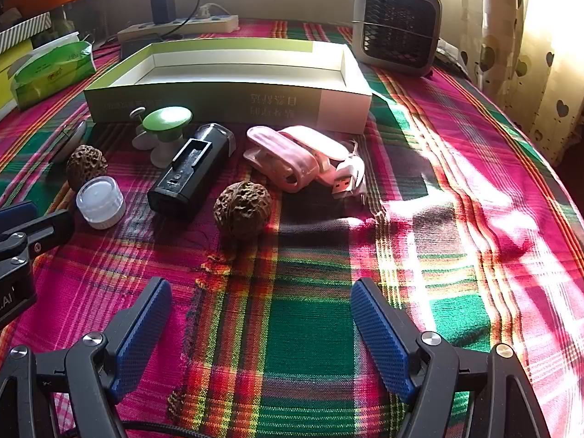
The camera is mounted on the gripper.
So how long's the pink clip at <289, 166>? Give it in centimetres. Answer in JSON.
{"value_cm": 4.7}

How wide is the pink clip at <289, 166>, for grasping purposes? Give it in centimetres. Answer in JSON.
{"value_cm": 2.6}

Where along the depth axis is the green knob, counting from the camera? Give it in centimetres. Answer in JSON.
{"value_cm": 16.6}

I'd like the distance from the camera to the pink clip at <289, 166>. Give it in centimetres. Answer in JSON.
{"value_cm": 15.1}

